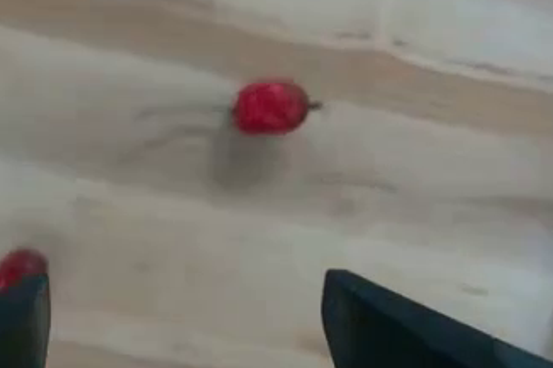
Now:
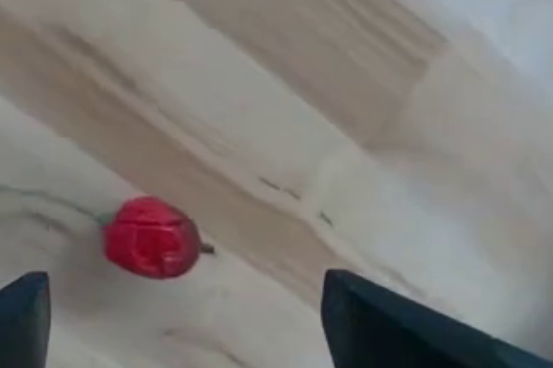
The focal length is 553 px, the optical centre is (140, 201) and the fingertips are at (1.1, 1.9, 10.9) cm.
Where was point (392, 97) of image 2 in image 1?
out of view
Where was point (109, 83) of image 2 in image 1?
[196, 11]
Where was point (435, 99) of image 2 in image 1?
out of view
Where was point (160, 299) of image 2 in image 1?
[297, 156]
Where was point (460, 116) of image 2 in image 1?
out of view
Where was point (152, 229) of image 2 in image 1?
[268, 104]
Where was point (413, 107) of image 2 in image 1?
out of view
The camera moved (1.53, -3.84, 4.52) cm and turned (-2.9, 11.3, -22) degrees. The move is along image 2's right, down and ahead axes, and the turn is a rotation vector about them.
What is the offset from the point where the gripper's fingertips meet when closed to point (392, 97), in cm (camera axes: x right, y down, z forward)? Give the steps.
In image 1: out of view, so can't triangulate
Estimated depth: about 14.9 cm
Right of the camera = (x - centre x) * depth / focal length = (392 - 140) * 14.9 / 553 = 6.8 cm
Down from the camera = (y - centre y) * depth / focal length = (97 - 201) * 14.9 / 553 = -2.8 cm
From the fingertips = (right, down, depth) - fingertips = (6.8, -2.8, 14.9) - (1.1, 1.9, 10.9) = (5.7, -4.7, 4.0) cm
Between the fingers? no
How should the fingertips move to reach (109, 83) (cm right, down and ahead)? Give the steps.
In image 1: (196, 11)
Lens distortion: small
Without the rotation = (196, 11) rotated by (2.9, -11.3, 22) degrees = (162, -3)
Disparity in y = -3 - 83 = -86 px
Pixels from centre = -3 - 201 = -204 px
Depth = (focal length * move down - pixels from centre * move ahead) / disparity = (553 * (-3.84) - (-204) * 4.52) / (-86) = (-2123.52 - (-922.08)) / (-86) = -1201.44 / (-86) = 14.0 cm
Right of the camera = (x - centre x) * depth / focal length = (109 - 140) * 14.0 / 553 = -0.8 cm
Down from the camera = (y - centre y) * depth / focal length = (83 - 201) * 14.0 / 553 = -3.0 cm
From the fingertips = (right, down, depth) - fingertips = (-0.8, -3.0, 14.0) - (1.1, 1.9, 10.9) = (-1.9, -4.9, 3.1) cm
Between the fingers? no
